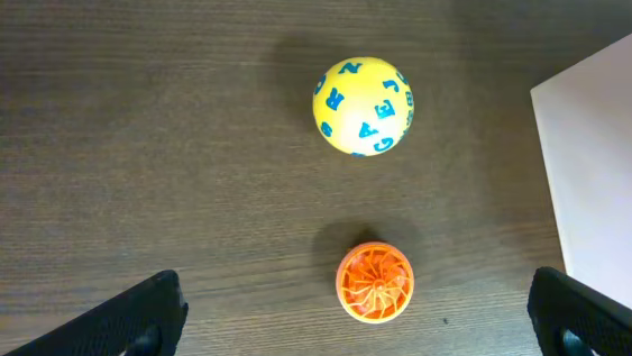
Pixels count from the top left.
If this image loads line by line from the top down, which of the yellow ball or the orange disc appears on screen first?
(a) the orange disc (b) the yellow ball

b

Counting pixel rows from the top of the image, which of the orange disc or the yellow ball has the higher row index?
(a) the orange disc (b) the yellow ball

a

